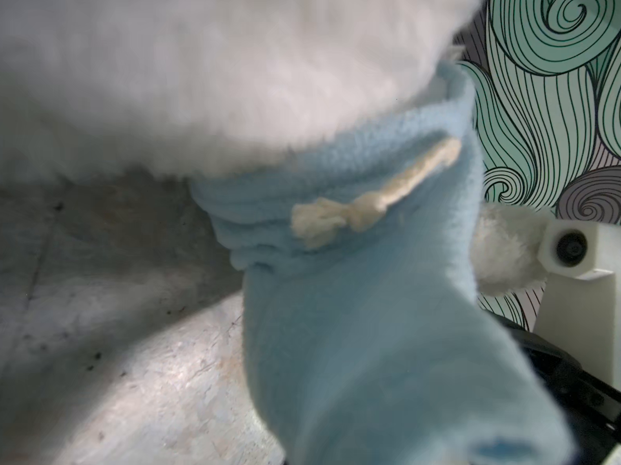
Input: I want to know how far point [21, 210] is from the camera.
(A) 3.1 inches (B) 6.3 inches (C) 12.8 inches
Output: (A)
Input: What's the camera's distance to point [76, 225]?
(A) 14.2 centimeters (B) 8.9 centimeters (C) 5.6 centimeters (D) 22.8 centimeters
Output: (B)
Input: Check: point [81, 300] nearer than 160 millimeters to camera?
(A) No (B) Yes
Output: (B)
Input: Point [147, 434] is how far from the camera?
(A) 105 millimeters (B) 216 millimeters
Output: (A)
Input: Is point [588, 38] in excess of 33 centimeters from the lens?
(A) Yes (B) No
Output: (A)
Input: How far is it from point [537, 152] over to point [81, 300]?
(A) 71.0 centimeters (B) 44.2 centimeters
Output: (A)
